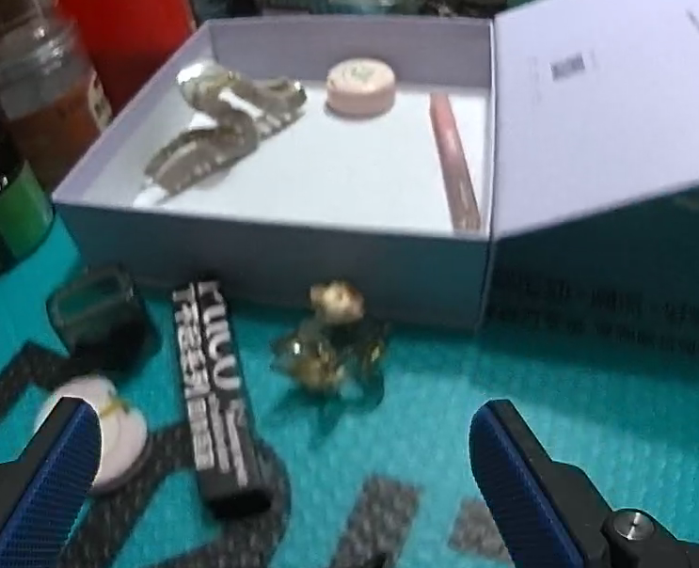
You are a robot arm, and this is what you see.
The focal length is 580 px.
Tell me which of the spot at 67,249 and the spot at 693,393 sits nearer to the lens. That's the spot at 693,393.
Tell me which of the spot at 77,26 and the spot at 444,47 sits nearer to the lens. That's the spot at 77,26.
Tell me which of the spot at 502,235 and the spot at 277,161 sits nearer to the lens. That's the spot at 502,235.
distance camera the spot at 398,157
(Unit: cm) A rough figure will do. The camera is 36 centimeters from the spot at 398,157.
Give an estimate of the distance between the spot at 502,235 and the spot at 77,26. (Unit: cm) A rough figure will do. I get 30 centimeters.
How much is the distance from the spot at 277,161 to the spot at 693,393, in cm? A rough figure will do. Somewhere around 28 centimeters.
